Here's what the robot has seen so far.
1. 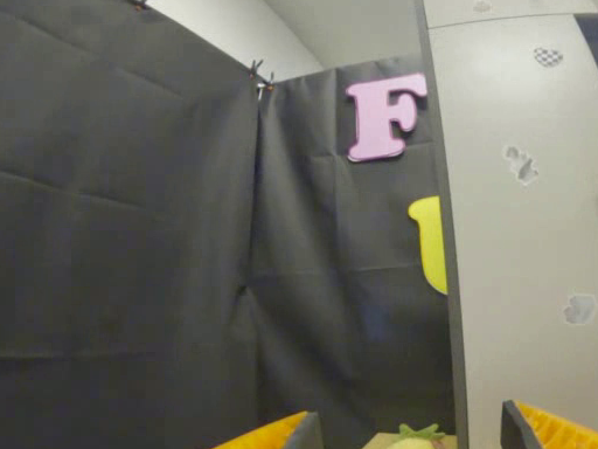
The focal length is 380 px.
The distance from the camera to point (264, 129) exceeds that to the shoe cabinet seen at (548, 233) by 93.9 centimetres.
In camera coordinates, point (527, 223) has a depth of 43.2 centimetres.
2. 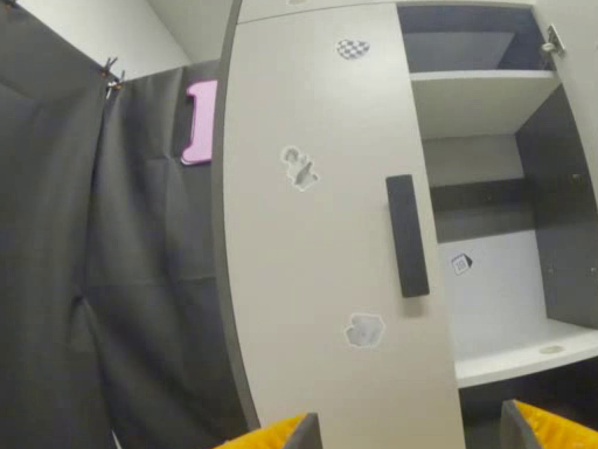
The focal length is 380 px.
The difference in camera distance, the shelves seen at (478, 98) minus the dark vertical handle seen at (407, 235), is 12.4 centimetres.
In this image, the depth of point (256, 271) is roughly 47.1 centimetres.
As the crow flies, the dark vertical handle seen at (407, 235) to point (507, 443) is 30.3 centimetres.
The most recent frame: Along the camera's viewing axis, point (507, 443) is 10.8 centimetres out.
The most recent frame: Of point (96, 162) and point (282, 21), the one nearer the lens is point (282, 21).
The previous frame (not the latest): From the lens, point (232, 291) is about 112.1 centimetres away.
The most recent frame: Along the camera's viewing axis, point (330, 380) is 42.9 centimetres out.
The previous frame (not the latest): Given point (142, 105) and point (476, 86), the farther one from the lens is point (142, 105).
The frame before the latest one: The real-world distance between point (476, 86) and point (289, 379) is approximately 110.2 centimetres.
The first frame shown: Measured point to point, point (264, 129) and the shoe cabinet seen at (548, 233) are 112.4 centimetres apart.
